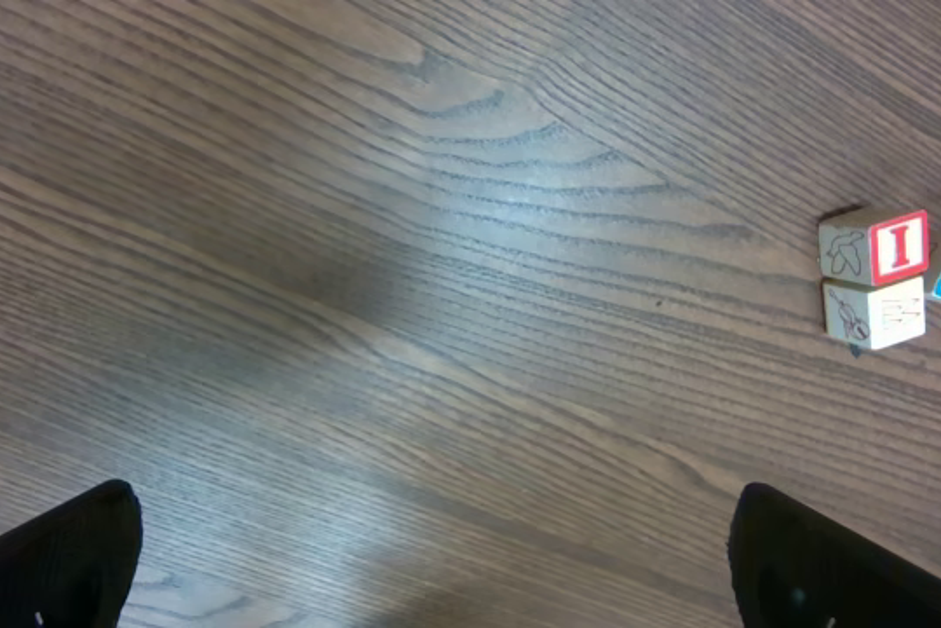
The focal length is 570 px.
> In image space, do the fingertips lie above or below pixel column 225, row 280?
Below
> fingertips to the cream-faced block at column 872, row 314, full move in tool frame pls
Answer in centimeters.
right by 21.8, down by 4.8, forward by 17.6
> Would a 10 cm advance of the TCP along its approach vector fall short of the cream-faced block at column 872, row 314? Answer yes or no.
Yes
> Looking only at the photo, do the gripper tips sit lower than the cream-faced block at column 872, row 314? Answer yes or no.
Yes
